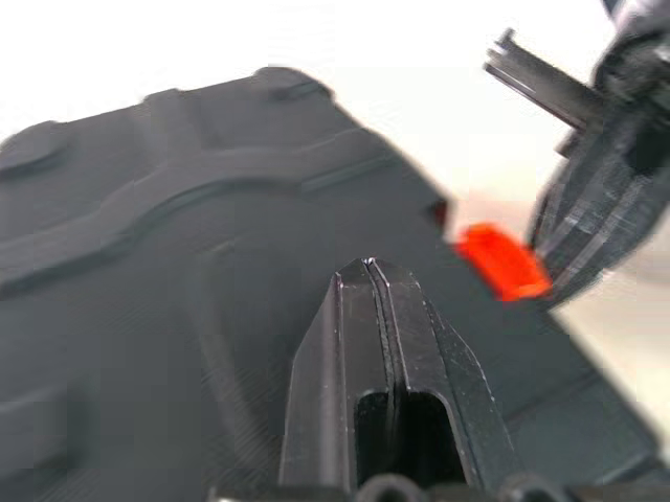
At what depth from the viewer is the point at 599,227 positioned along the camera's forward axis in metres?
0.12

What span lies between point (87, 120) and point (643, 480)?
0.730ft

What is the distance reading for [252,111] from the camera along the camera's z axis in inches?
6.71

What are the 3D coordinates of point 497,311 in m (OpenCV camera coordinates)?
(0.041, 0.015, 0.105)

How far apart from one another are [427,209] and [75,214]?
4.42 inches

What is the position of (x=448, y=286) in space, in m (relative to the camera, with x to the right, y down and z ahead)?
(0.030, 0.009, 0.109)

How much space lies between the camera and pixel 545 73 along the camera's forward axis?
14.4 cm

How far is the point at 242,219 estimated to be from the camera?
12.2 cm

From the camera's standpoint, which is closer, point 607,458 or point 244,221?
point 607,458

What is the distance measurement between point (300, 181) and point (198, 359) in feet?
0.21

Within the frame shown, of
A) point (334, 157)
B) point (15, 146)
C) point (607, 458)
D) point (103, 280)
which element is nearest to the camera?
point (607, 458)

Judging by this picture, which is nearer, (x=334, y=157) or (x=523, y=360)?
(x=523, y=360)

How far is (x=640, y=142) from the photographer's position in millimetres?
115

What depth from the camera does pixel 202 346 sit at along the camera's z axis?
93 millimetres

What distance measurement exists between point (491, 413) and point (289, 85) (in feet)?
0.52

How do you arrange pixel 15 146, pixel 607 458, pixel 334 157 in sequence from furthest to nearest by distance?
pixel 15 146, pixel 334 157, pixel 607 458

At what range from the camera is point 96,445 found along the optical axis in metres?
0.08

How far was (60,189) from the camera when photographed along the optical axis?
0.14 m

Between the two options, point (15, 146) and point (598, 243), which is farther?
point (15, 146)

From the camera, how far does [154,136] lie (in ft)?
0.53

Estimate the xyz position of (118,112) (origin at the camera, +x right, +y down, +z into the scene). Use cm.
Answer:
(-9.7, -6.4, 18.3)

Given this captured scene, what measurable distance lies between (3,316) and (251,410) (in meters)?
0.08

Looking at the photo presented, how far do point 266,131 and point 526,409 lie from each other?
0.408 feet
